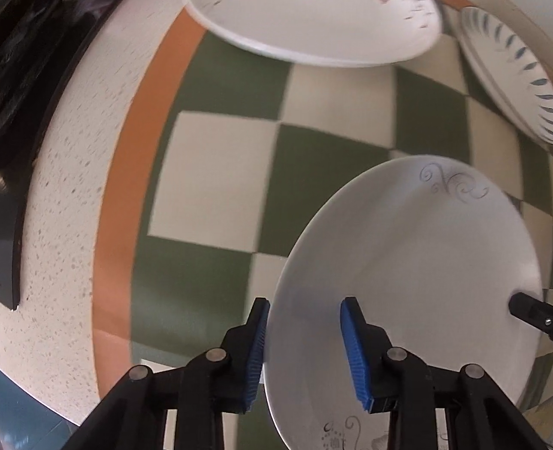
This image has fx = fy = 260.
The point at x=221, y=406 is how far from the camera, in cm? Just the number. 6.3
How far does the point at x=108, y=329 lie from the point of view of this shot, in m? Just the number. 0.149
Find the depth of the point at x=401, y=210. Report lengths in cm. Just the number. 13.7
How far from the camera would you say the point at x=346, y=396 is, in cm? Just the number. 11.5
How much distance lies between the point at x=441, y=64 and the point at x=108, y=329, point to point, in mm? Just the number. 385
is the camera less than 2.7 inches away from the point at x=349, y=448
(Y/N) N.
